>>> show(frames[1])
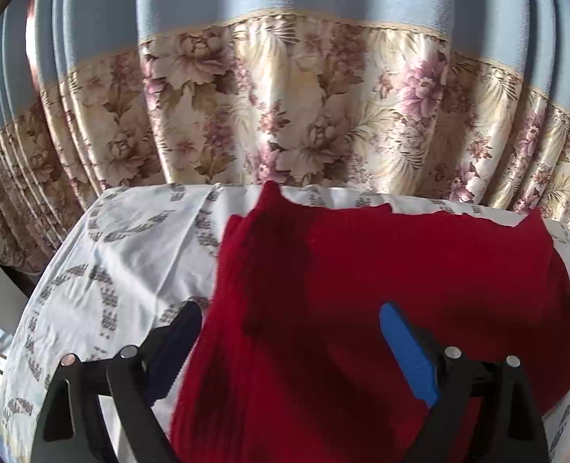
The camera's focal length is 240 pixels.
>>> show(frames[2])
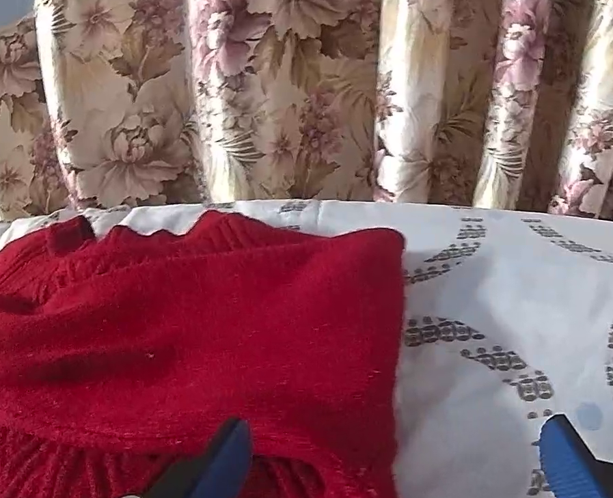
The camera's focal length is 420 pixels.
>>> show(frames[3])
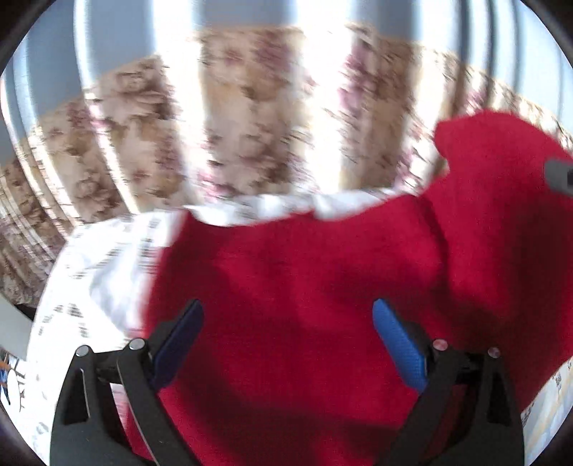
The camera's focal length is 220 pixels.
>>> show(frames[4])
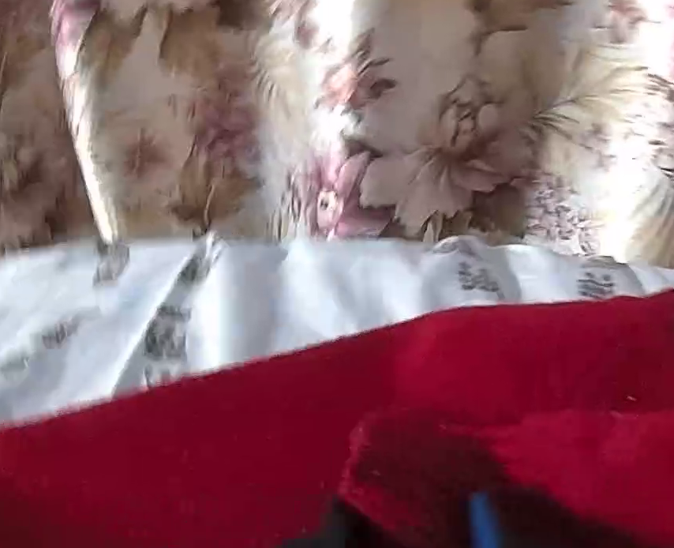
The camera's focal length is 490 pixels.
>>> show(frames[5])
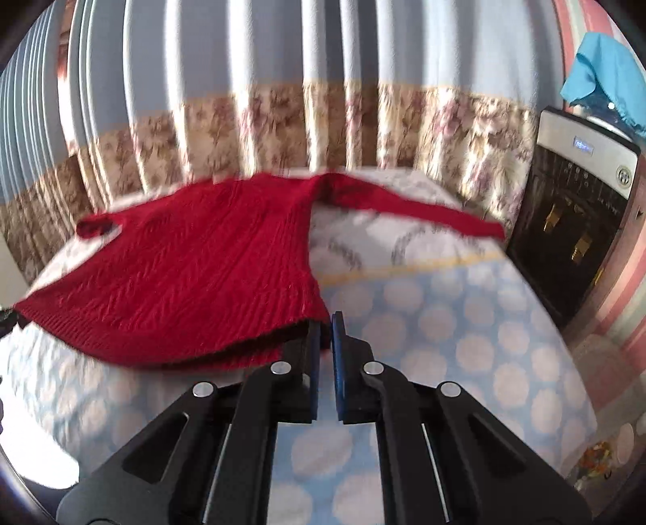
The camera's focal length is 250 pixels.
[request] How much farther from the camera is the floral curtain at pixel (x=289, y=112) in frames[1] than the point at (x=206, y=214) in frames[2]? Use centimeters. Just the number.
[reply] 5.0
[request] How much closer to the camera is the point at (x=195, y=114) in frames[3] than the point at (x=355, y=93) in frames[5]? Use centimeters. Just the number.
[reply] 29.5
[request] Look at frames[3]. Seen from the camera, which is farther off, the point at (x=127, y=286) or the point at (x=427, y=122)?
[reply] point at (x=427, y=122)
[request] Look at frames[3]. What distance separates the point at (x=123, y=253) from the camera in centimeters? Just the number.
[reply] 24.2
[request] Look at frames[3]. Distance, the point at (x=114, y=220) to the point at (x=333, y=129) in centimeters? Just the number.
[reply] 41.0
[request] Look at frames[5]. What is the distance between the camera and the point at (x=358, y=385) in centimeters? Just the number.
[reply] 7.3
